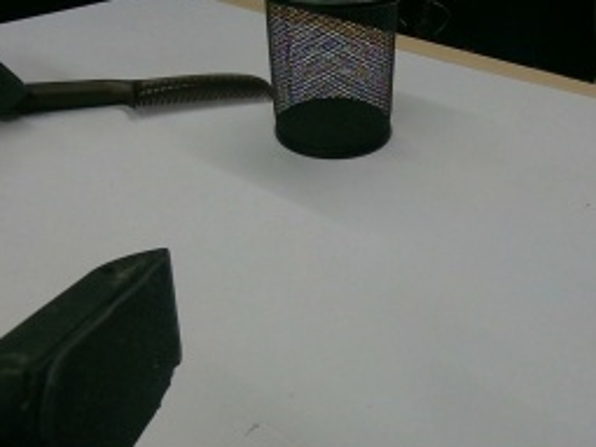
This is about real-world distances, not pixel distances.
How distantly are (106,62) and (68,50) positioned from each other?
0.048m

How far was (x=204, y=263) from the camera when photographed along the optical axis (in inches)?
10.35

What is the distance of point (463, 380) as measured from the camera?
0.196 metres

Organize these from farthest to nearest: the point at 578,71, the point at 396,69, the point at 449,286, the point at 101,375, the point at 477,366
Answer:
the point at 578,71, the point at 396,69, the point at 449,286, the point at 477,366, the point at 101,375

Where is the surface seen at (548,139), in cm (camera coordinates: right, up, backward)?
(18.1, 6.1, -34.7)

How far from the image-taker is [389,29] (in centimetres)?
29.9

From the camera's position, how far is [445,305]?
229mm

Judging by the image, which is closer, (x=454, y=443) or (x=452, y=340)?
(x=454, y=443)

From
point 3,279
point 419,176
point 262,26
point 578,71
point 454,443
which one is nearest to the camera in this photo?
point 454,443

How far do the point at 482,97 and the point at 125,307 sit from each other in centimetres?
39.2

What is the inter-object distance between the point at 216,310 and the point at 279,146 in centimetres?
15.0

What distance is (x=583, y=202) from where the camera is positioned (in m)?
0.285

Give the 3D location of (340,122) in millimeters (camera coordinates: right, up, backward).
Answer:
(28, 63, -322)

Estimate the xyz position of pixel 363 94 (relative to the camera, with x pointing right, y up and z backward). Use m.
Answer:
(0.041, 0.079, -0.313)

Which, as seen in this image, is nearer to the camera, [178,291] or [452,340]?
[452,340]

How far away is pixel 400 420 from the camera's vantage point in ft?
0.610

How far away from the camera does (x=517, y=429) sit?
17.8 cm

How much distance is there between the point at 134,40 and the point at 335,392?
44.0 centimetres

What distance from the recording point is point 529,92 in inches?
16.13

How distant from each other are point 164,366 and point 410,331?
0.153 metres

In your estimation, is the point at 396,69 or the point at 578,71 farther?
the point at 578,71

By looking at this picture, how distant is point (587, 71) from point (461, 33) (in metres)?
0.527

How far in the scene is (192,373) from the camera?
21.1 cm
